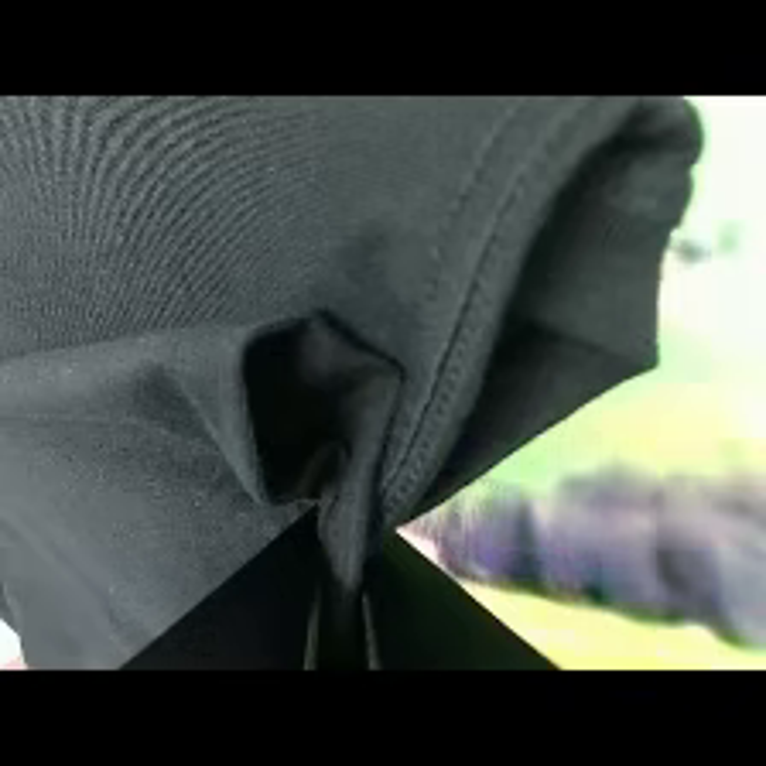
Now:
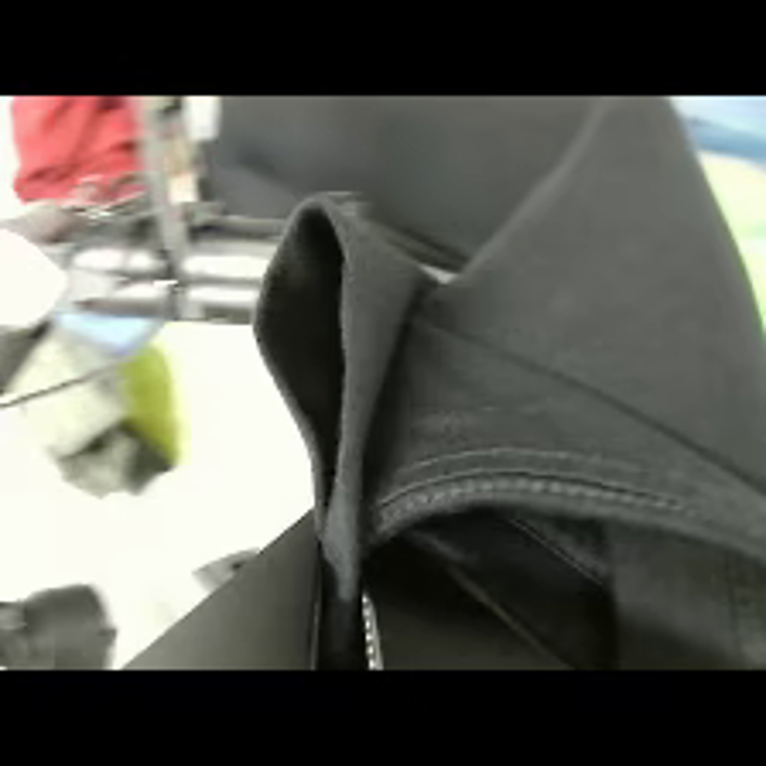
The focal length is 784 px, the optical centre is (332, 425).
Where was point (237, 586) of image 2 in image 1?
on the gripper
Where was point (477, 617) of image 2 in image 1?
on the gripper
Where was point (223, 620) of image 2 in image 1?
on the gripper
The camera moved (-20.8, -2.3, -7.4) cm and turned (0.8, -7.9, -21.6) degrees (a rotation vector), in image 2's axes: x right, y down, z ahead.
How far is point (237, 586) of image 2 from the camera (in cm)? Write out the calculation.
In image 1: it moves with the camera, so can't triangulate
Estimated depth ≈ 14.7 cm
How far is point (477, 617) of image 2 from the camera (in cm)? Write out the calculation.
In image 1: it moves with the camera, so can't triangulate
Estimated depth ≈ 13.6 cm
